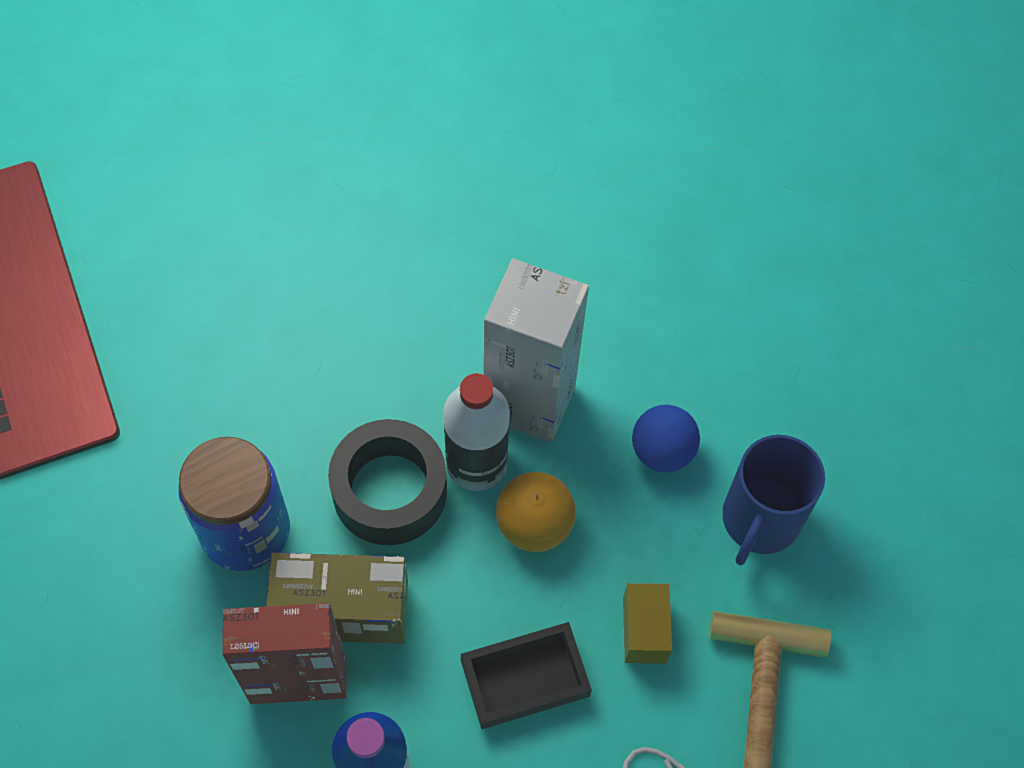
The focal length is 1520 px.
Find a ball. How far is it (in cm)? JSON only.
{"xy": [666, 438], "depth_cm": 145.9}
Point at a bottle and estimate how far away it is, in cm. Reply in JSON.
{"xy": [476, 433], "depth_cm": 138.6}
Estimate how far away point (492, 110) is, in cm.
169.7
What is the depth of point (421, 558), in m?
1.469
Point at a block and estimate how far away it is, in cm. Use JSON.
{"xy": [647, 623], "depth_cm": 139.9}
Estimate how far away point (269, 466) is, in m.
1.379
